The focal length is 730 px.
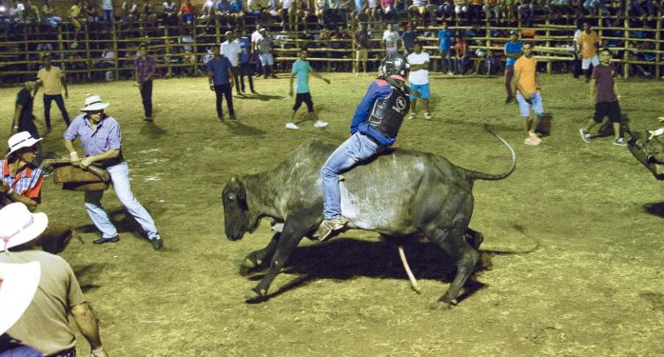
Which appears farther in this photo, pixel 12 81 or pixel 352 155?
pixel 12 81

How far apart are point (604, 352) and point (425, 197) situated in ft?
7.00

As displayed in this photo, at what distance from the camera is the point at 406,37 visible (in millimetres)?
23034

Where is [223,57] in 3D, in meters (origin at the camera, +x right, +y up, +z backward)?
(-2.52, 2.80, -16.90)

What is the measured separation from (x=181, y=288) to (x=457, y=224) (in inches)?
117

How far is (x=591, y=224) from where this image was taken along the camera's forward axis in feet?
30.4

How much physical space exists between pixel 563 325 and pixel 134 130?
1203cm

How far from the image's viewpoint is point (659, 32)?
1986 cm

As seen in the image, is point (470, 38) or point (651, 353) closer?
point (651, 353)

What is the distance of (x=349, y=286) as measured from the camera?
7.66 m

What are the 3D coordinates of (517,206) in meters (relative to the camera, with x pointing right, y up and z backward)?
(2.58, -0.39, -10.12)

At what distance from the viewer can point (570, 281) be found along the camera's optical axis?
7.51 meters

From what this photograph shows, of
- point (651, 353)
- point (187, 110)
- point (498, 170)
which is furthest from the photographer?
point (187, 110)

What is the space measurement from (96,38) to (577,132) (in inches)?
744

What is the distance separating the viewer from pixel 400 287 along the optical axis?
24.9 feet

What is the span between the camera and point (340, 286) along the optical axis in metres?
7.67

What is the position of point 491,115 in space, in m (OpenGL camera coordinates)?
(3.61, 1.42, -16.42)

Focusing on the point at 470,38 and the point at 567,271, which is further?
the point at 470,38

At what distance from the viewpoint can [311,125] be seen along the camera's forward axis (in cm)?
1623

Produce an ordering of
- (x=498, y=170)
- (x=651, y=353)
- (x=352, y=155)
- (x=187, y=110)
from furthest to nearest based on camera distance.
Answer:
(x=187, y=110), (x=498, y=170), (x=352, y=155), (x=651, y=353)

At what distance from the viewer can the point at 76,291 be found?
421 centimetres

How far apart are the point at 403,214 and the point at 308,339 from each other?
1549 millimetres

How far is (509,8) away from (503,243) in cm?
1573
